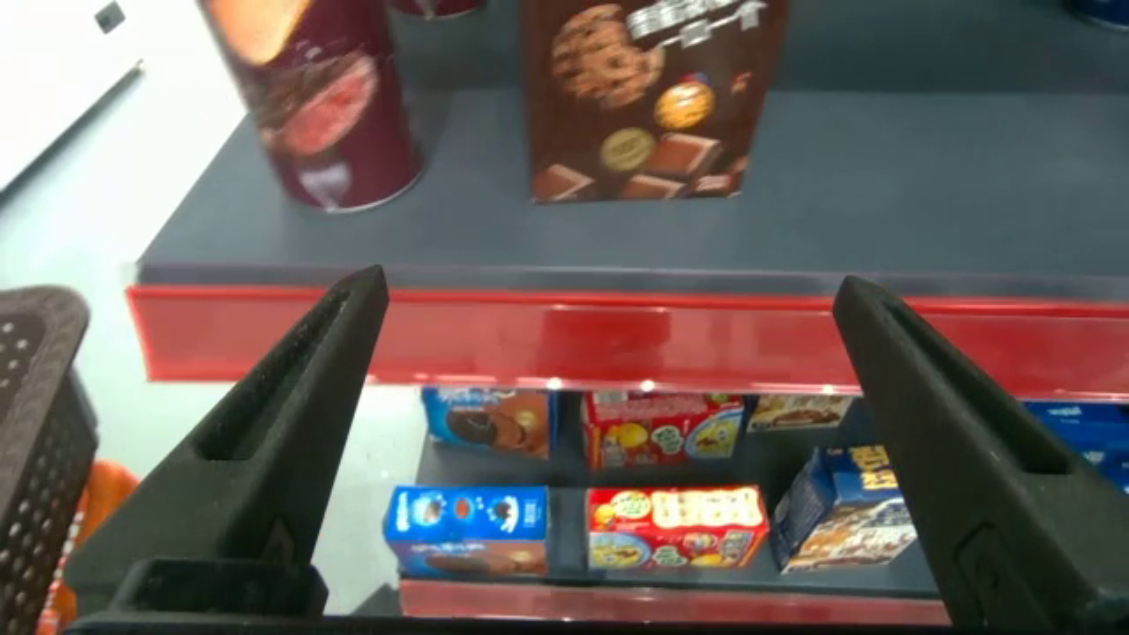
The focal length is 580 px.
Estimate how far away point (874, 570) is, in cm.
51.8
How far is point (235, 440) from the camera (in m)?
0.085
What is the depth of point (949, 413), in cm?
8.9
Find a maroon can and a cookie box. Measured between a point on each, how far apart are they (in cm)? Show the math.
Maroon can: at (327, 97), depth ≈ 20.0 cm
Cookie box: at (644, 97), depth ≈ 20.5 cm
Offset across the image ≈ 11.2 cm
Depth offset = 20.5 - 20.0 = 0.5 cm
Straight-line distance = sqrt(offset across the image^2 + depth offset^2) = sqrt(11.2^2 + 0.5^2) = 11.2 cm
